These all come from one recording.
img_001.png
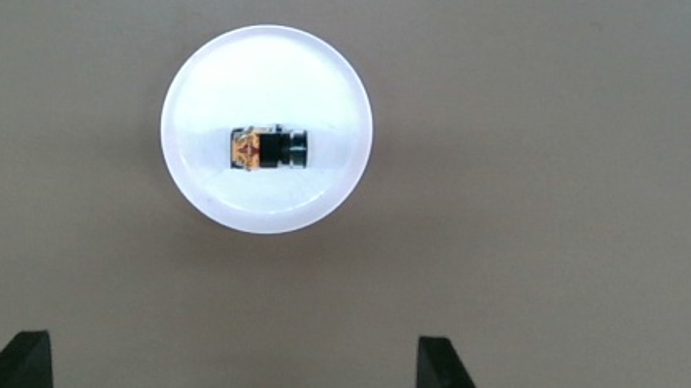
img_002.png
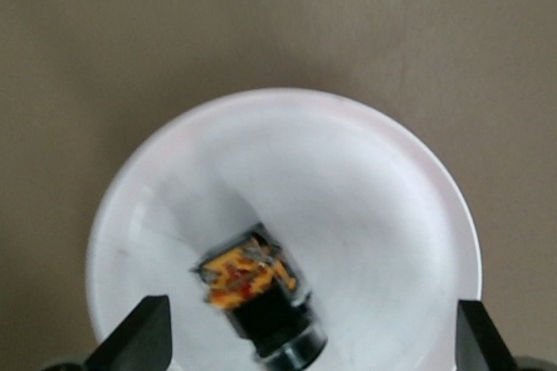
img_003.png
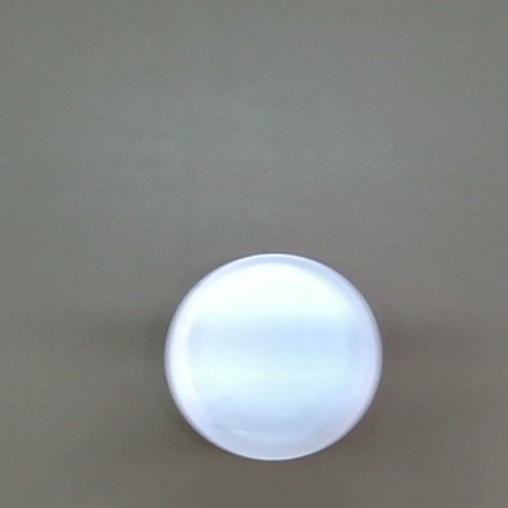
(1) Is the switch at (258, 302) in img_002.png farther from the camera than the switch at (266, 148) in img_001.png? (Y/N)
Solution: N.
